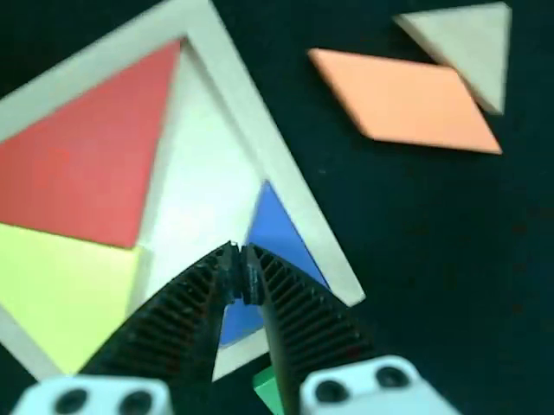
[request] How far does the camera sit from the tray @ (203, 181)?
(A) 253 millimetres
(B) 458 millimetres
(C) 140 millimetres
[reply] C
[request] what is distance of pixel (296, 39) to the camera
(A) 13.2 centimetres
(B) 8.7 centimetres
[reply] A
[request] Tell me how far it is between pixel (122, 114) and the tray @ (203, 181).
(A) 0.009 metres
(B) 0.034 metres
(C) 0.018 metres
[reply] B
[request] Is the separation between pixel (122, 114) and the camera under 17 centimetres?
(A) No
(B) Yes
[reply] B
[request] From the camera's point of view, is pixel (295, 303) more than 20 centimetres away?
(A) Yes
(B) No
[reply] B
